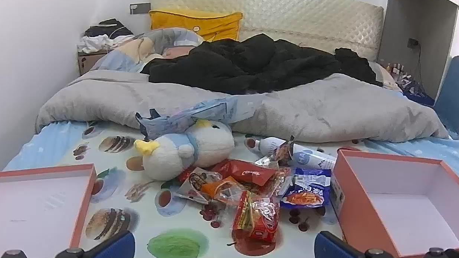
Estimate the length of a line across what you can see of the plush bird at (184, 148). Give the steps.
Real size ≈ 21.7 cm
Edge pixels: (142, 163), (231, 133)
Size in the image = sqrt((231 - 142)^2 + (163 - 133)^2) = 94 px
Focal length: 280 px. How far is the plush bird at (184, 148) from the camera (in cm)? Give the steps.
Distance = focal length * real size / size in the image = 280 * 21.7 / 94 = 64.6 cm
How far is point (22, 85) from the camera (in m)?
1.105
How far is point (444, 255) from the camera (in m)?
0.075
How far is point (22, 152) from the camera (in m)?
0.677
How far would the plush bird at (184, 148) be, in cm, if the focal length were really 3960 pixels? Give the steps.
Distance = focal length * real size / size in the image = 3960 * 21.7 / 94 = 914.2 cm
